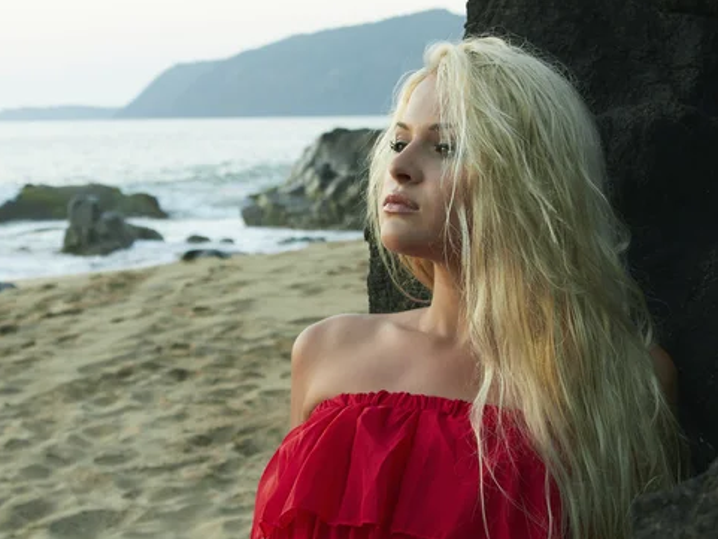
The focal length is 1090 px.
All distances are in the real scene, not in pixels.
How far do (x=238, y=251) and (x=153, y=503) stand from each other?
891 cm

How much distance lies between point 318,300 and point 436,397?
5107 millimetres

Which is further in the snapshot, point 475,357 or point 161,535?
point 161,535

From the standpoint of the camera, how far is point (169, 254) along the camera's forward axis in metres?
13.2

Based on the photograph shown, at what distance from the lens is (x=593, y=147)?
2.10 metres

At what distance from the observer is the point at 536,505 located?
192 cm

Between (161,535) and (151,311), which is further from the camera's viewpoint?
(151,311)

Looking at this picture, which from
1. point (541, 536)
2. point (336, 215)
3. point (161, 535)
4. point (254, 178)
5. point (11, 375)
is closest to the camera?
point (541, 536)

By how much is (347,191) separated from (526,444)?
1534cm

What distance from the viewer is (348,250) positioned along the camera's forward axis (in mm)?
9545

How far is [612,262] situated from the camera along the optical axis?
2.07m

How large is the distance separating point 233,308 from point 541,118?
5.04m

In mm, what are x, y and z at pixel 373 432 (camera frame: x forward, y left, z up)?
(1975, -27, -295)

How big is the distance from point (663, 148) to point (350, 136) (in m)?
18.2

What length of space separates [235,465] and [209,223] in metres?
15.0

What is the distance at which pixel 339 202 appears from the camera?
56.2 ft

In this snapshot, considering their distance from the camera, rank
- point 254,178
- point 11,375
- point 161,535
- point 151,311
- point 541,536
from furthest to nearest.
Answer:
point 254,178
point 151,311
point 11,375
point 161,535
point 541,536

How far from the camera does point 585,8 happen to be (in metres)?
2.53

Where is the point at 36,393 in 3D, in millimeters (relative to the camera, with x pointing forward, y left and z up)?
(5356, 1594, -612)

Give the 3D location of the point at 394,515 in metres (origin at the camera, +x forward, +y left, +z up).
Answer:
(1.92, -0.06, -0.43)

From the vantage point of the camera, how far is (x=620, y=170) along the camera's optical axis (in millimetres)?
2308

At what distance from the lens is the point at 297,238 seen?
14.9 metres

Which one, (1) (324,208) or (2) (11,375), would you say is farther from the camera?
(1) (324,208)
